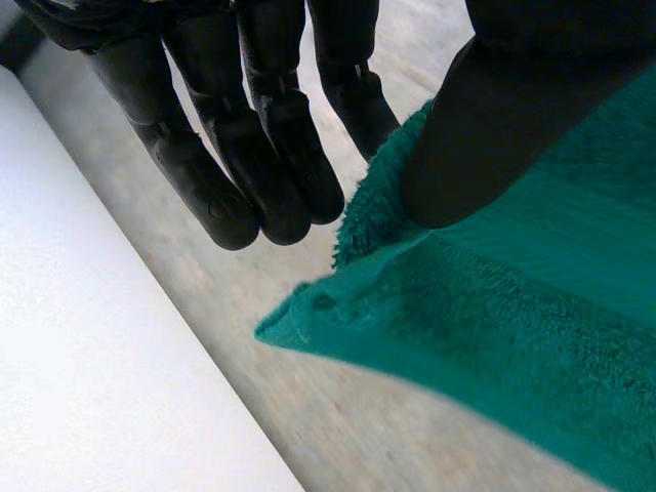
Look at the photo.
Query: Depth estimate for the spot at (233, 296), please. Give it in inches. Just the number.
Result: 25.2
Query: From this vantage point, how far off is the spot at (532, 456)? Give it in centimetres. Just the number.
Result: 46.6
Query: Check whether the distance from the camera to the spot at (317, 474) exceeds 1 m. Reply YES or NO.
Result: NO
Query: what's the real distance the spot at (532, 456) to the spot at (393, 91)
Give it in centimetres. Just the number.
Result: 53.3
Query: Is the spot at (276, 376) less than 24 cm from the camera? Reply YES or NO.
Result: NO
